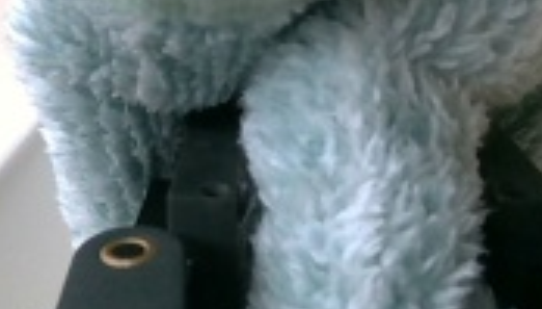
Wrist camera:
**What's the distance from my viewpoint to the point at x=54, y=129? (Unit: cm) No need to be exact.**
around 8 centimeters

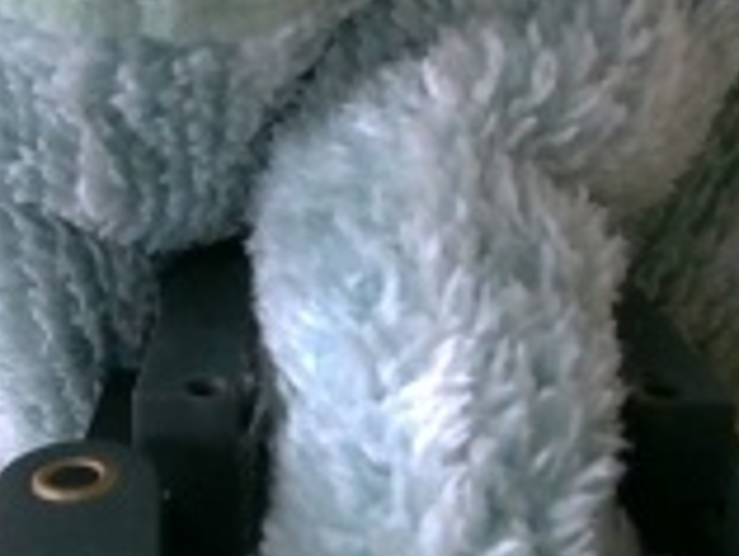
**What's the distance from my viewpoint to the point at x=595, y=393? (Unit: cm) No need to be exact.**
around 7 centimeters

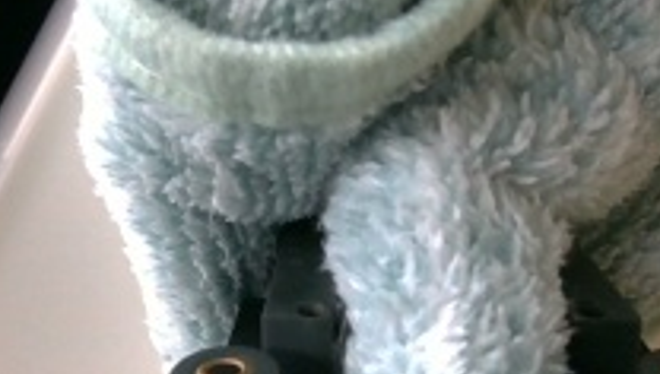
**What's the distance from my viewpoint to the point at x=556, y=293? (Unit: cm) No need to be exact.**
around 7 centimeters

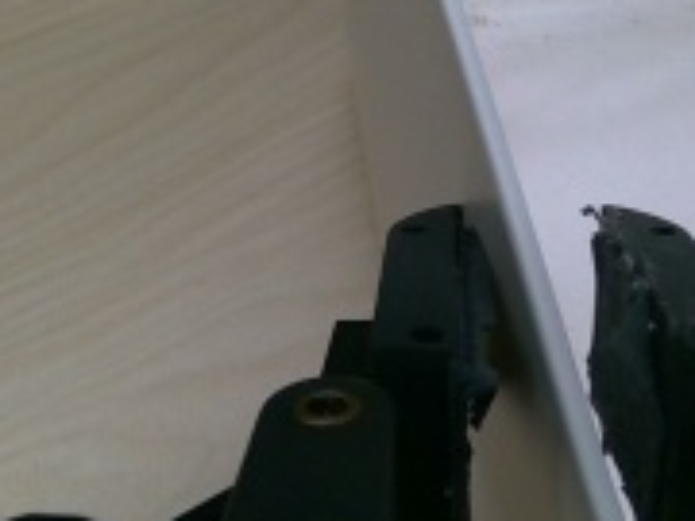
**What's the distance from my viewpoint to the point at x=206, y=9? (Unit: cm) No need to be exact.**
around 31 centimeters

